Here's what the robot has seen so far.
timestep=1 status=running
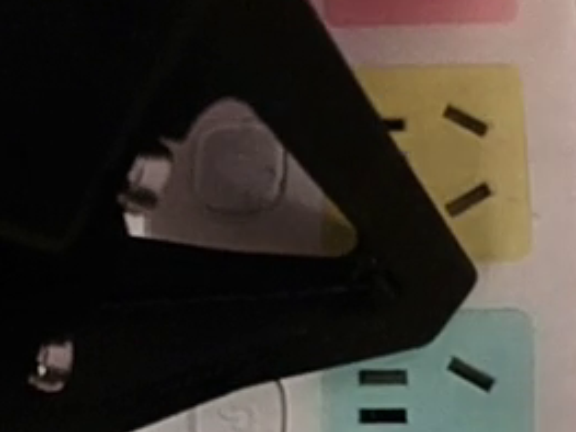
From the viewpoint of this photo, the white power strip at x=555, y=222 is 4.6 in away.
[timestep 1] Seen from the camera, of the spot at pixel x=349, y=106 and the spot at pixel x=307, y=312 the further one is the spot at pixel x=307, y=312.
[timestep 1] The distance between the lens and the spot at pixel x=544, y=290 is 4.6 in.
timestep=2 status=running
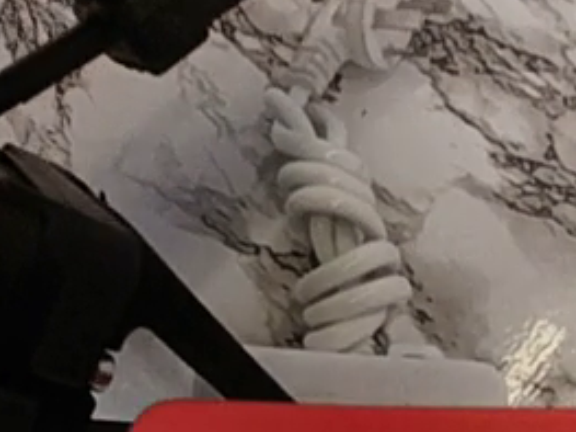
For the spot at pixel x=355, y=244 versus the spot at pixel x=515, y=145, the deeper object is the spot at pixel x=515, y=145.
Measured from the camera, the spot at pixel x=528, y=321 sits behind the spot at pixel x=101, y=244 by 4.8 in.
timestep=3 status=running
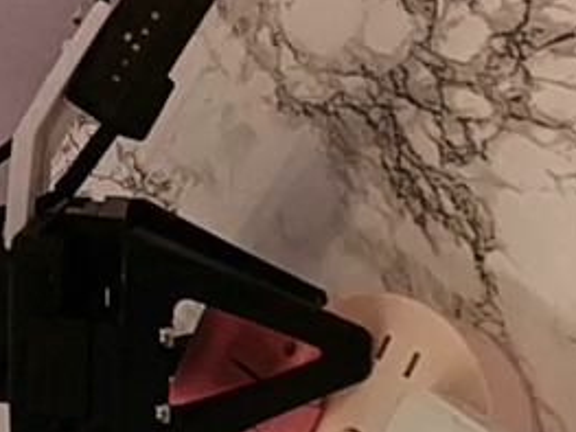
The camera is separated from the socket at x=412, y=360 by 8.3 in.
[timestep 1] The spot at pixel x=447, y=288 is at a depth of 4.2 in.
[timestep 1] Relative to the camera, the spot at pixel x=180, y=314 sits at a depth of 3.5 in.
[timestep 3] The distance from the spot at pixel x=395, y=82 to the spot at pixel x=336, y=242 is 2.7 in.
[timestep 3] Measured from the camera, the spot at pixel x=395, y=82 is 11.9 in away.
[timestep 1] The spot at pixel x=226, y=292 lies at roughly 3.7 in from the camera.
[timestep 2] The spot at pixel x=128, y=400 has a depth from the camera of 8.3 in.
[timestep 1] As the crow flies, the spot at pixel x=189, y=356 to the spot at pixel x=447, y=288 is 1.6 in.
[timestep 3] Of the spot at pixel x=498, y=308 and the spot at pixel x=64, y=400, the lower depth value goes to the spot at pixel x=64, y=400.
